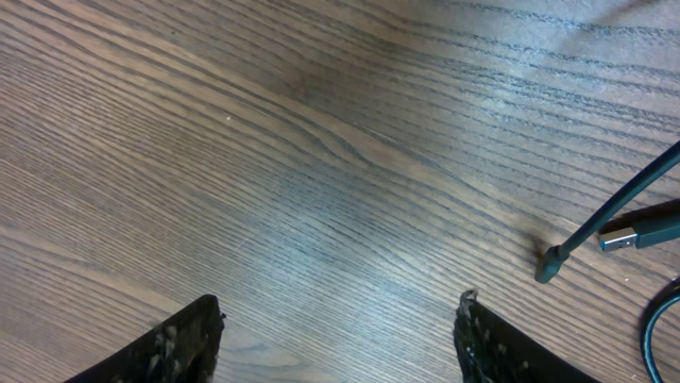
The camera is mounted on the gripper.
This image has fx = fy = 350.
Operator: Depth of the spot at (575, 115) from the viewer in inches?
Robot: 5.8 inches.
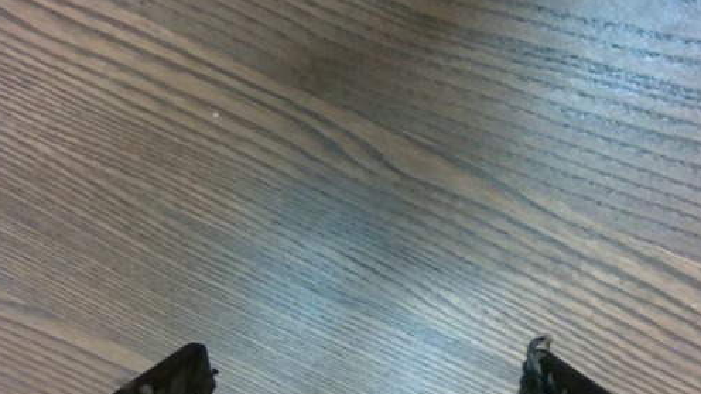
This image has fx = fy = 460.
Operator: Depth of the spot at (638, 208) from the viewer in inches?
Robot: 6.2 inches.
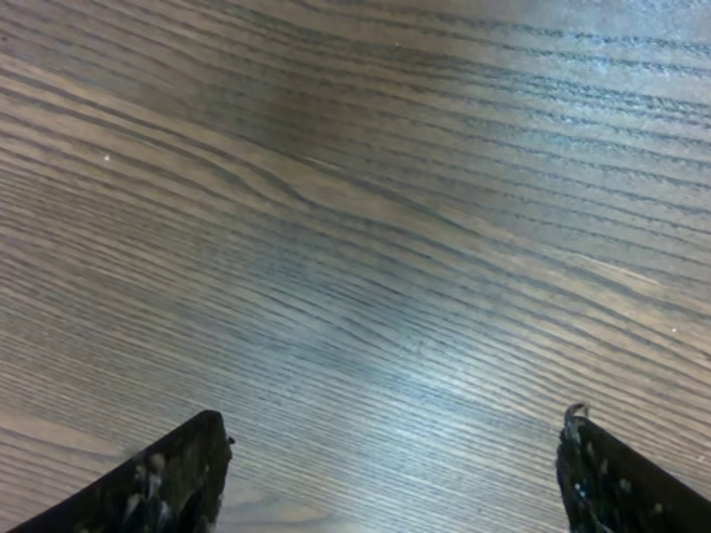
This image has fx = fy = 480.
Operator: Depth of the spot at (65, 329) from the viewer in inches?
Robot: 8.4 inches.
